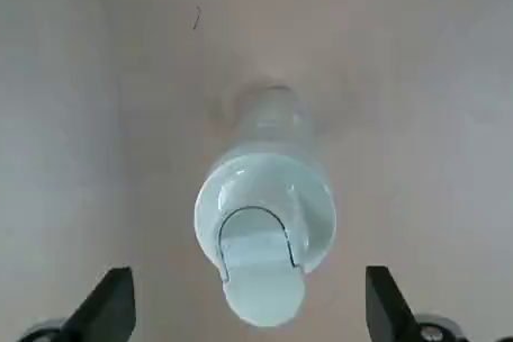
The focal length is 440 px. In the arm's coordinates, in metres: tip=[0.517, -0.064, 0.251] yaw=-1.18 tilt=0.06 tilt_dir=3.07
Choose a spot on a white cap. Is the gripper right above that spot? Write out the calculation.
White cap: at (263, 237)
Going straight down, the gripper lands at: (253, 273)
Error right in the picture ≈ 0.005 m
Error up in the picture ≈ 0.015 m
Picture right, in the arm's axes = (cos(yaw), sin(yaw)) = (cos(-1.18), sin(-1.18)) = (0.381, -0.925)
Picture up, in the arm's axes = (-sin(yaw), cos(yaw)) = (0.925, 0.381)
Move = error right × picture right + error up × picture up = 0.005 × (0.381, -0.925) + 0.015 × (0.925, 0.381) = (0.016, 0.001) m
Target = tip + move = (0.517, -0.064) + (0.016, 0.001) = (0.533, -0.063) m
Length of the move = √(0.016² + 0.001²) = 0.016 m
Lined up (within 0.02 m)? 0.016 < 0.02, so yes
